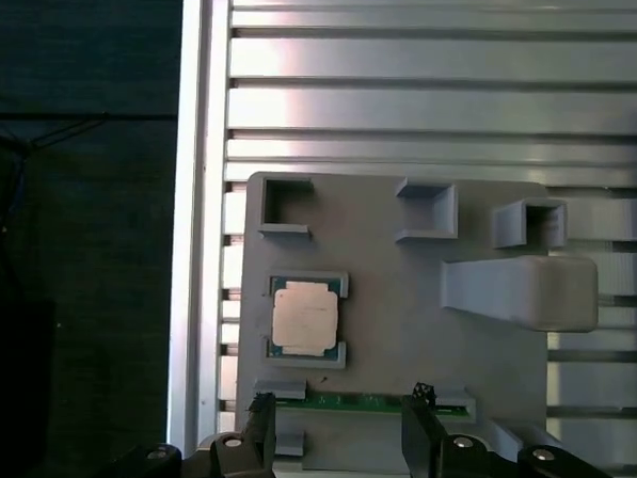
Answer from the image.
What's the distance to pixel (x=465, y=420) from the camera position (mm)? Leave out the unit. 270
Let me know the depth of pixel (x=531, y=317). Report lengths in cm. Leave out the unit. 16.3
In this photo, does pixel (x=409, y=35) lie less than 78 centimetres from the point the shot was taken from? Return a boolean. true
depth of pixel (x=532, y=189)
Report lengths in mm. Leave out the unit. 308
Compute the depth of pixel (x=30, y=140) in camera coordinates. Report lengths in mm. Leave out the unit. 1089
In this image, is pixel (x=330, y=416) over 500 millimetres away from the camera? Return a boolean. false
